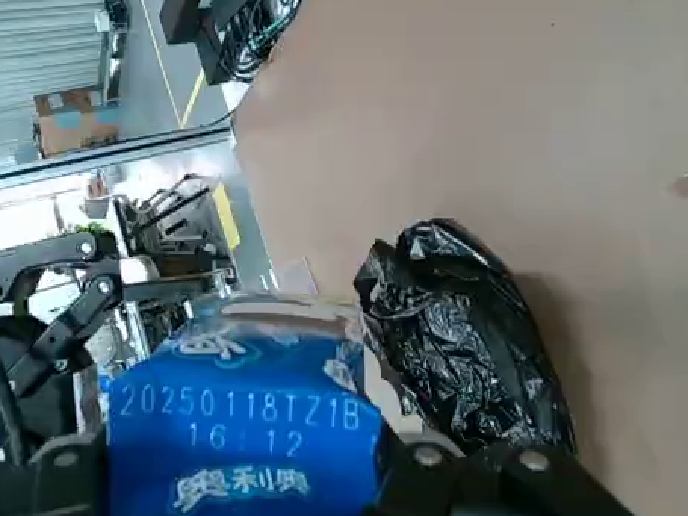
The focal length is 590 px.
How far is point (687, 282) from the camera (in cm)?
49.3
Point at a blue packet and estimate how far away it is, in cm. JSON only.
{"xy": [245, 427], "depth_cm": 11.5}
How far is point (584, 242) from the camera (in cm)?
58.0
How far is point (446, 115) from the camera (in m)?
0.728
